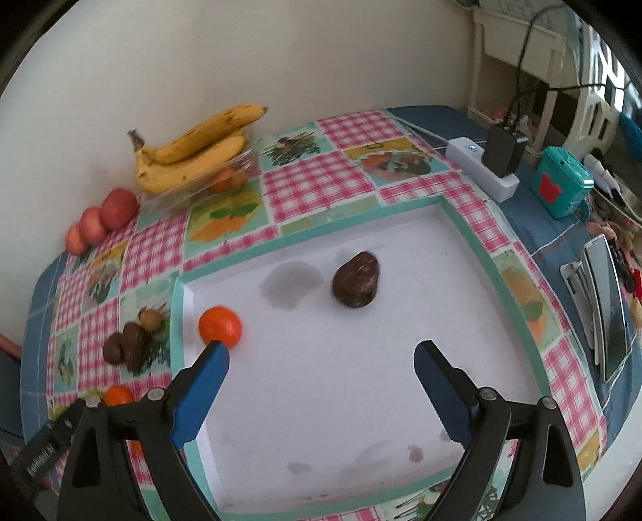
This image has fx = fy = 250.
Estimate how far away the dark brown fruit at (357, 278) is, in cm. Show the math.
Actual span ≈ 3.5 cm
Opposite edges: (343, 265), (374, 295)
Apparent span = √((374 - 343)² + (295 - 265)²) = 43 px
Distance from the camera = focal length × actual span / apparent span = 250 × 3.5 / 43 = 20.3 cm
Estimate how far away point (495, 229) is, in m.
0.234
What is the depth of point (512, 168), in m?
0.227
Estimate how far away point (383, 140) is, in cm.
34.7
